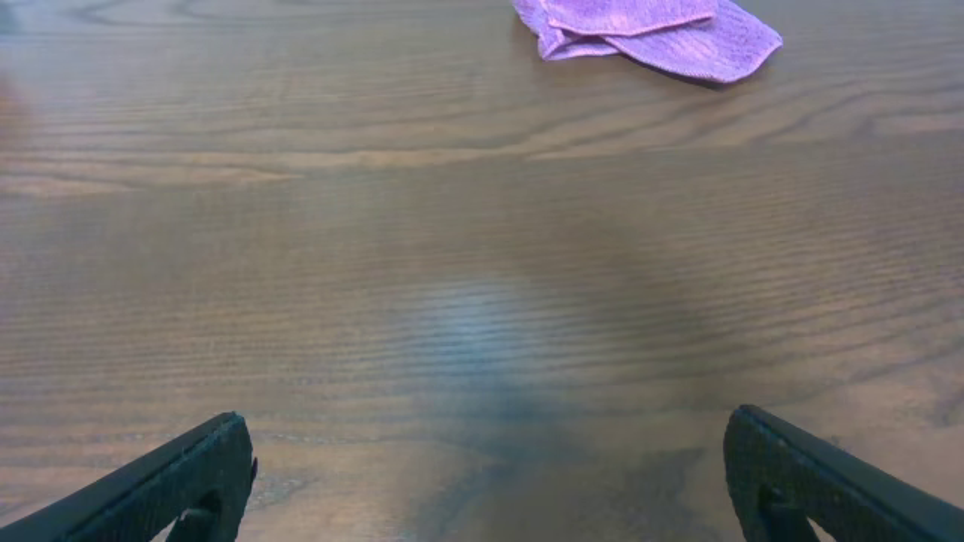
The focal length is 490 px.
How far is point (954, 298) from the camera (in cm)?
23.3
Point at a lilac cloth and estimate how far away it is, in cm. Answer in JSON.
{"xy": [698, 38], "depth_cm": 35.8}
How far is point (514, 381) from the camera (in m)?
0.217
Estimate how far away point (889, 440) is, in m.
0.195
